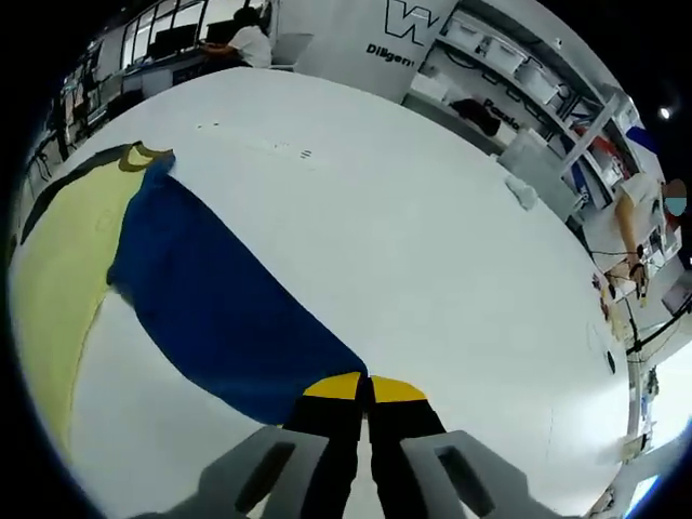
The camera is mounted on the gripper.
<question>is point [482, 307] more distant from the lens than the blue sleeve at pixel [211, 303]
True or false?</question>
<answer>true</answer>
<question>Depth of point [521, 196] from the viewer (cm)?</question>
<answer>It's about 51.5 centimeters away.</answer>
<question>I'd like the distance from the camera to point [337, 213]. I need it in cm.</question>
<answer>I'd say 25.4 centimeters.</answer>
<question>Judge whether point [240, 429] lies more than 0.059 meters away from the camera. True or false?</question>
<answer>true</answer>
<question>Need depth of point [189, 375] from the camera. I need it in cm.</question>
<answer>That's 12.0 centimeters.</answer>
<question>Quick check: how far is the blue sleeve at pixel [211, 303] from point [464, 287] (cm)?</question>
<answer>It comes to 26.5 centimeters.</answer>
